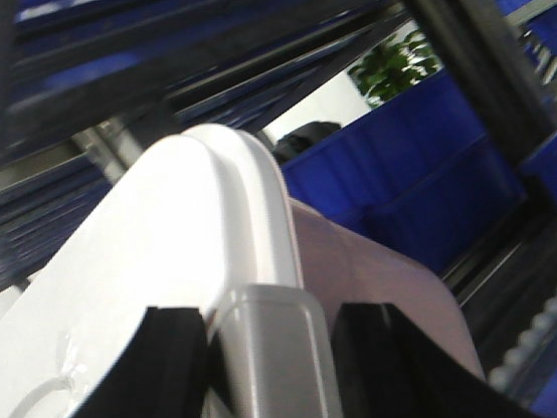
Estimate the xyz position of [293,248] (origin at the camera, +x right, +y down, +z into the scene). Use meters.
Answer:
(0.004, 0.011, 0.136)

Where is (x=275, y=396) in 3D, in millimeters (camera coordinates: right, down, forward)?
(0, 35, 93)

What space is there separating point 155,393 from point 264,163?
0.087 meters

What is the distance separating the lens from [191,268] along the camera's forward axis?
144 millimetres

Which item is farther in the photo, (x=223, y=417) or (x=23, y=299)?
(x=23, y=299)

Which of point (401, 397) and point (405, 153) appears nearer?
point (401, 397)

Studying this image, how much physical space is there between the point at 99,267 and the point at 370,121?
815 millimetres

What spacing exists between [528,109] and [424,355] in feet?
2.911

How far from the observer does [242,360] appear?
9.8 centimetres

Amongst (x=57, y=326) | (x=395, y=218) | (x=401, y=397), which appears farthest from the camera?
(x=395, y=218)

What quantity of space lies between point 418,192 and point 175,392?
0.849m

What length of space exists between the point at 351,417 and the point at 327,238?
119 mm

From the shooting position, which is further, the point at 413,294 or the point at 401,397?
the point at 413,294

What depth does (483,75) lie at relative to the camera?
2.851ft

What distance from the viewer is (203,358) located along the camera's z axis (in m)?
0.102

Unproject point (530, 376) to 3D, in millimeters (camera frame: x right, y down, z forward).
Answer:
(295, 197, 598)

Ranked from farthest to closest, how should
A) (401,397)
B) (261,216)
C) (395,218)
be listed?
1. (395,218)
2. (261,216)
3. (401,397)

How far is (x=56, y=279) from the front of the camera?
0.225 m

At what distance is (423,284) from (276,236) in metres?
0.141

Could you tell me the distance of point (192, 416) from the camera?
0.278ft

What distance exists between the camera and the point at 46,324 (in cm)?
21.3

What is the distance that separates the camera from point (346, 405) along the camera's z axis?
0.310ft

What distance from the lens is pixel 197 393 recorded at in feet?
0.297
